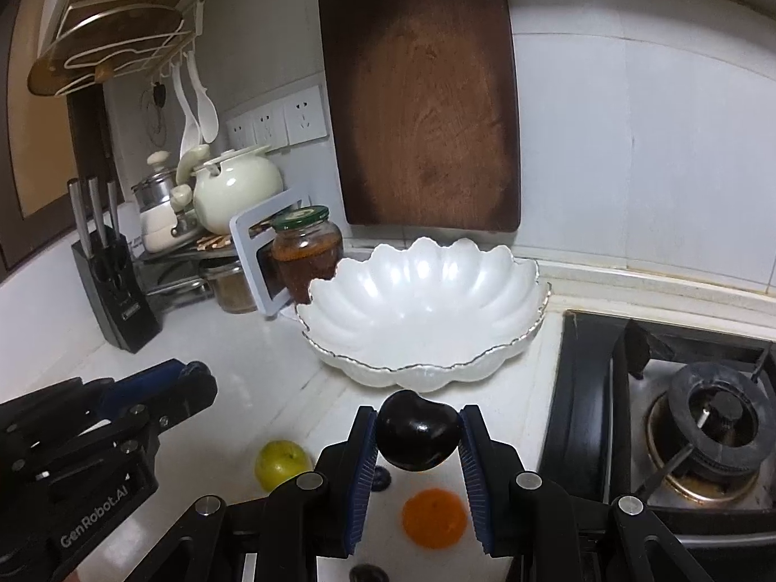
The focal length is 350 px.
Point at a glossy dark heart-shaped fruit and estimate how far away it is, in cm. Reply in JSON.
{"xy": [417, 433], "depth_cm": 10.8}
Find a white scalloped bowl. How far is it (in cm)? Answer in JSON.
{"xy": [424, 317], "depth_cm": 44.4}
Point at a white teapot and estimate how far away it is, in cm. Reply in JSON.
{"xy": [239, 179], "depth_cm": 44.3}
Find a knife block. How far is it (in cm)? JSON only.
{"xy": [124, 314], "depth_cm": 44.9}
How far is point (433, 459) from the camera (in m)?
0.111
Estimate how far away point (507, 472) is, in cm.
8.1
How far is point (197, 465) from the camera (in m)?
0.275
